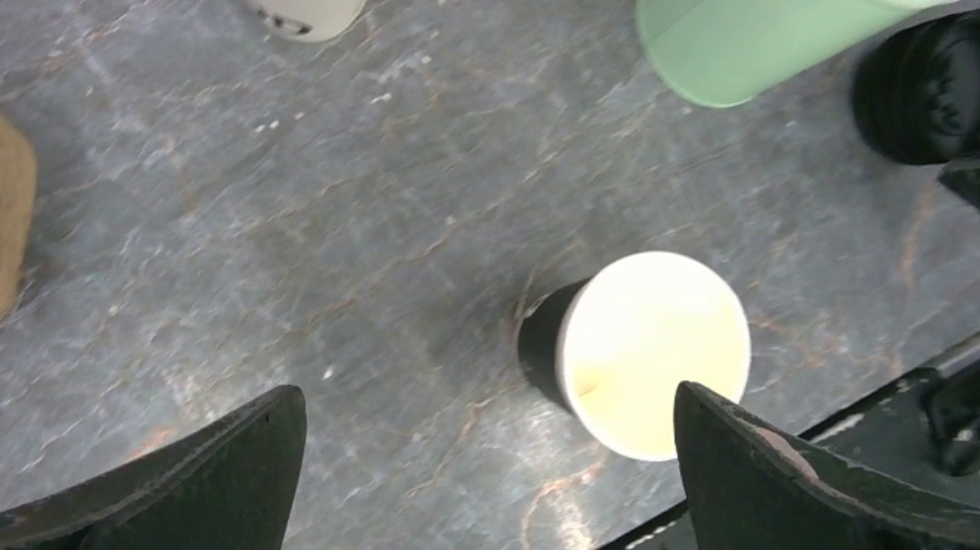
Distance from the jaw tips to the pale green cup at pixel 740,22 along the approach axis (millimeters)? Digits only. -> 241
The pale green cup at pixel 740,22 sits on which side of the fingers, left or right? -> right
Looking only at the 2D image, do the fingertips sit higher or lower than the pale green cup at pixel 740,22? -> lower
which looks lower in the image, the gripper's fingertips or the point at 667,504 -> the point at 667,504
